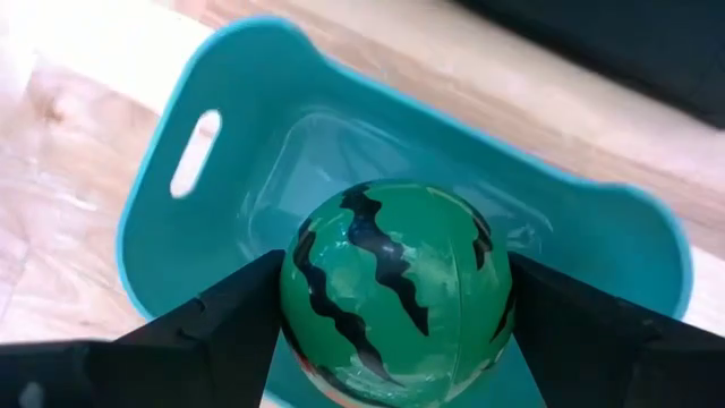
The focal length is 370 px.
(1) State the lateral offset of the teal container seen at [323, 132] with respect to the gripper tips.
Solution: left: 2.9 centimeters
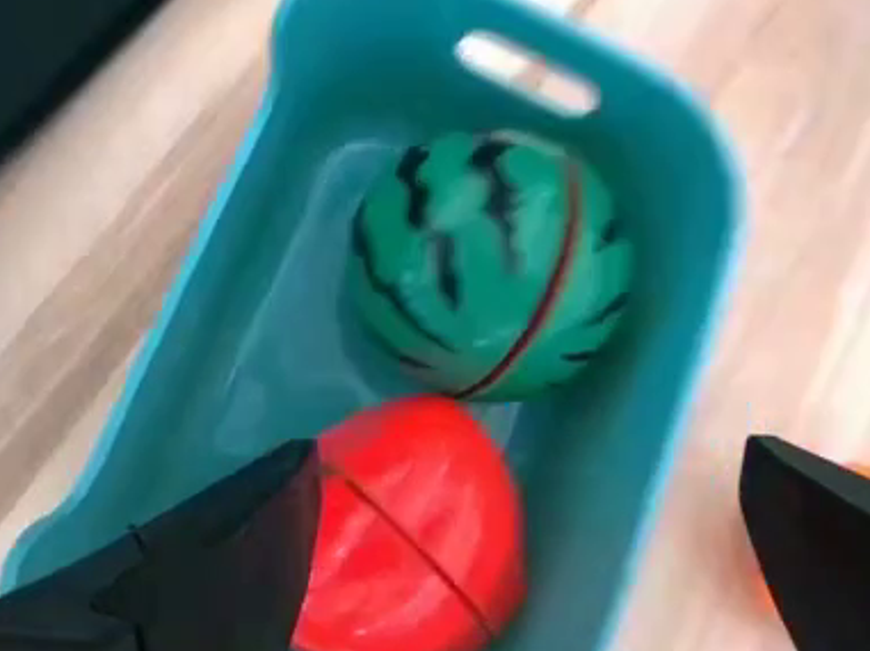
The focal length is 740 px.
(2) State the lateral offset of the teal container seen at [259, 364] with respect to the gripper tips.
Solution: left: 5.9 centimeters
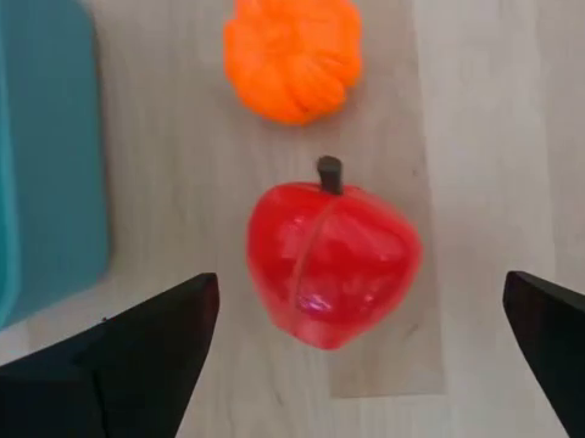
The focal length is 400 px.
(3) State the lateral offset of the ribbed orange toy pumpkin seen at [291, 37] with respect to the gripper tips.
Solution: left: 2.0 centimeters
